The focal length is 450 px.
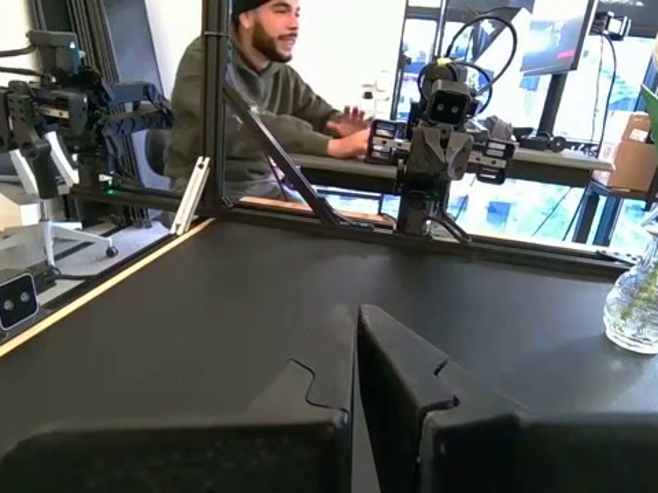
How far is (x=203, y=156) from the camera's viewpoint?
29.89 inches

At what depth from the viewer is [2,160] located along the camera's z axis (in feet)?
8.28

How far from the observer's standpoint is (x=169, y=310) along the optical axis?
46.8 cm

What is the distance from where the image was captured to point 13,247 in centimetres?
266.5

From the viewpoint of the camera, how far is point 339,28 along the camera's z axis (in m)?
2.93

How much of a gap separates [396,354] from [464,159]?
0.52 m

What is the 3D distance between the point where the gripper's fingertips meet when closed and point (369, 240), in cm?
64.4

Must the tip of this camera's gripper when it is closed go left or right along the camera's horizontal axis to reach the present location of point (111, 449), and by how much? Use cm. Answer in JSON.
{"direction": "left", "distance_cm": 2.6}

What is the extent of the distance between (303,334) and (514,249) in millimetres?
452

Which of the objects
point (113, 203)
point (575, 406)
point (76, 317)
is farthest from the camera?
point (113, 203)

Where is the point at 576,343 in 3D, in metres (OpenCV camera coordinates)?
(0.276, 0.108, 0.496)

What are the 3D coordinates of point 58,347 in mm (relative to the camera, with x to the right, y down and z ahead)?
(-241, 90, 389)

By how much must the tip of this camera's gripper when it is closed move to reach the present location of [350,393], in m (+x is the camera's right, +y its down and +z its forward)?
(-0.006, 0.003, -0.045)

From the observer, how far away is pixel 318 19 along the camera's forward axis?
9.559 feet

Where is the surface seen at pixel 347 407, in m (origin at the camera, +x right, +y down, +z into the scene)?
(0.003, 0.022, 0.061)

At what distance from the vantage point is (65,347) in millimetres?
390

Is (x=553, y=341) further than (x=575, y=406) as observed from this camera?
Yes

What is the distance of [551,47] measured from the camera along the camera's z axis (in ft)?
3.88

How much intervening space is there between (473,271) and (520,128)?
2.605 ft

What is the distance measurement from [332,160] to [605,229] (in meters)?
2.76

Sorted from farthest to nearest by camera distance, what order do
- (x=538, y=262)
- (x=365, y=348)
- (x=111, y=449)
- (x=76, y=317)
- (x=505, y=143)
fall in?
(x=538, y=262), (x=505, y=143), (x=76, y=317), (x=365, y=348), (x=111, y=449)

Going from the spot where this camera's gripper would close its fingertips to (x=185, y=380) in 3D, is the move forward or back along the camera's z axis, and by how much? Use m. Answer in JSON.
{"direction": "forward", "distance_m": 0.256}

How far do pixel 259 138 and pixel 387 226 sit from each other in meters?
0.27

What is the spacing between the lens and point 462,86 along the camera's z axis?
55.6 cm

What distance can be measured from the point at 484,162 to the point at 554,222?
2839 millimetres

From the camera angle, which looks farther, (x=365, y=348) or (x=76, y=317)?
(x=76, y=317)

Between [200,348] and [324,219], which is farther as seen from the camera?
[324,219]
